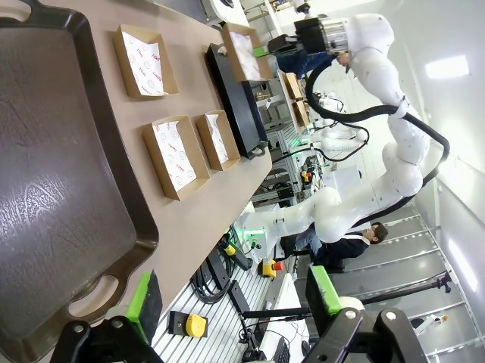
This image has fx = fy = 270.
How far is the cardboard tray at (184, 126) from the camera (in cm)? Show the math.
Actual span ≈ 15.2 cm
Edges: (163, 119), (190, 193)
Span in pixels = √((190 − 163)² + (193 − 119)²) = 79 px
Depth = focal length × actual span / span in pixels = 270 × 15.2 / 79 = 51.9 cm
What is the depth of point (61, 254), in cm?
25.8
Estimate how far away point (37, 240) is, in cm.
23.4
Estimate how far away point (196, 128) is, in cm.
62.6
